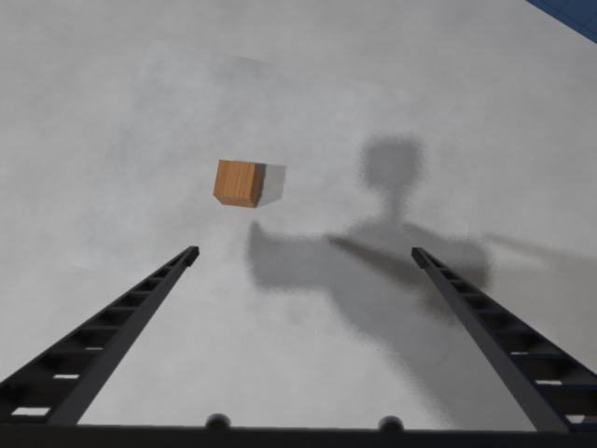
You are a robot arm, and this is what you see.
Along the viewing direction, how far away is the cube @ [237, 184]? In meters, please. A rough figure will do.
0.25 m.

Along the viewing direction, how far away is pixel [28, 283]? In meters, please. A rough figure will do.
0.27 m.

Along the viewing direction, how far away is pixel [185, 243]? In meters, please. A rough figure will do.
0.27 m.

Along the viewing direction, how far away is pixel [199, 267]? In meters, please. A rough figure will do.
0.27 m.

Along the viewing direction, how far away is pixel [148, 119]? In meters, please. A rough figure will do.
0.29 m.

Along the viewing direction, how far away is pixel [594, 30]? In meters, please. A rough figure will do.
0.47 m.

